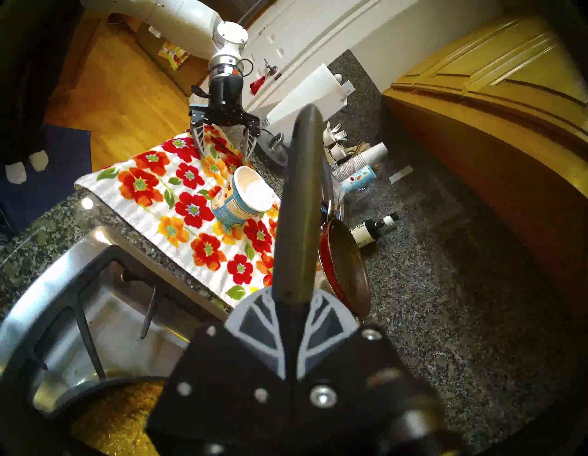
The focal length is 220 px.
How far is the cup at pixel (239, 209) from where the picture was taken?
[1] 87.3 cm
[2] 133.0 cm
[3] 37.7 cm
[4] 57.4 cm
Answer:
[3] 37.7 cm
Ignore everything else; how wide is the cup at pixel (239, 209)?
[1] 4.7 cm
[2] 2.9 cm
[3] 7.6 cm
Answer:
[3] 7.6 cm
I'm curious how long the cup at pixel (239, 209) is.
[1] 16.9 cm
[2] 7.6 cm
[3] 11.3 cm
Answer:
[3] 11.3 cm
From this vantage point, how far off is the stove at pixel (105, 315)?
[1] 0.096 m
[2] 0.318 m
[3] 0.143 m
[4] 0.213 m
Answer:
[4] 0.213 m
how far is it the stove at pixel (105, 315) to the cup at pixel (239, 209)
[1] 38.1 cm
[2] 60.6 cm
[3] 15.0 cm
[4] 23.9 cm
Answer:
[4] 23.9 cm
